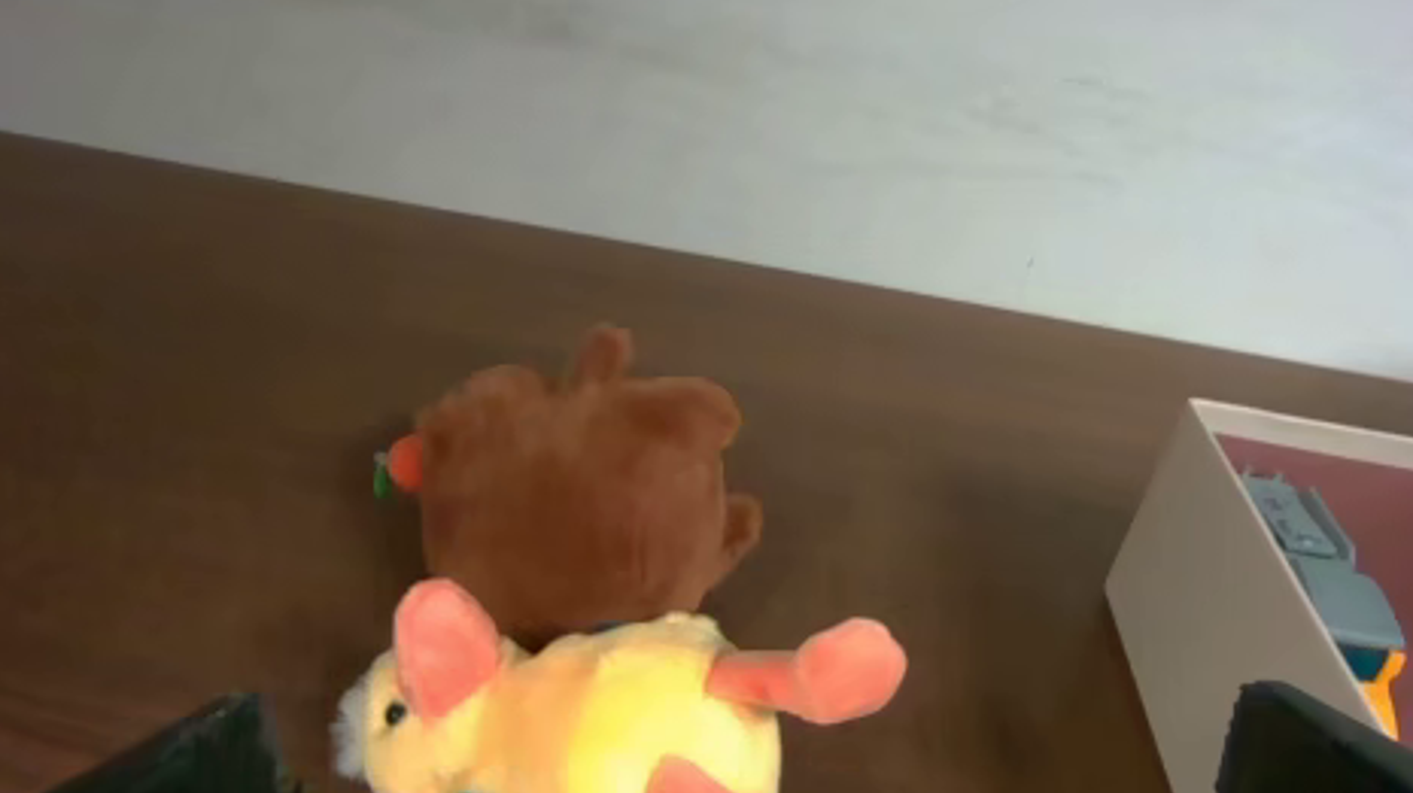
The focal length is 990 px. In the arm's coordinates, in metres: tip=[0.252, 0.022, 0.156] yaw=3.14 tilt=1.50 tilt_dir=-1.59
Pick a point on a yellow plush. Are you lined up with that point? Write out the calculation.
Yellow plush: pixel (600, 736)
Spot straight below the gripper: below the image
Error right in the image ≈ -0.019 m
Error up in the image ≈ 0.086 m
Image right, in the arm's axes = (cos(yaw), sin(yaw)) = (cos(3.14), sin(3.14)) = (-1.000, 0.002)
Image up, in the arm's axes = (-sin(yaw), cos(yaw)) = (-0.002, -1.000)
Move = error right × image right + error up × image up = -0.019 × (-1.000, 0.002) + 0.086 × (-0.002, -1.000) = (0.019, -0.086) m
New position = tip + move = (0.252, 0.022) + (0.019, -0.086) = (0.271, -0.064) m
Length of the move = √(0.019² + (-0.086)²) = 0.088 m
Lined up (within 0.02 m)? 0.088 ≥ 0.02, so no
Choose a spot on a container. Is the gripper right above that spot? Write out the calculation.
Container: pixel (1204, 615)
Spot straight below the gripper: below the image
Error right in the image ≈ 0.170 m
Error up in the image ≈ 0.178 m
Image right, in the arm's axes = (cos(yaw), sin(yaw)) = (cos(3.14), sin(3.14)) = (-1.000, 0.002)
Image up, in the arm's axes = (-sin(yaw), cos(yaw)) = (-0.002, -1.000)
Move = error right × image right + error up × image up = 0.170 × (-1.000, 0.002) + 0.178 × (-0.002, -1.000) = (-0.170, -0.178) m
New position = tip + move = (0.252, 0.022) + (-0.170, -0.178) = (0.082, -0.156) m
Length of the move = √((-0.170)² + (-0.178)²) = 0.246 m
Lined up (within 0.02 m)? 0.246 ≥ 0.02, so no
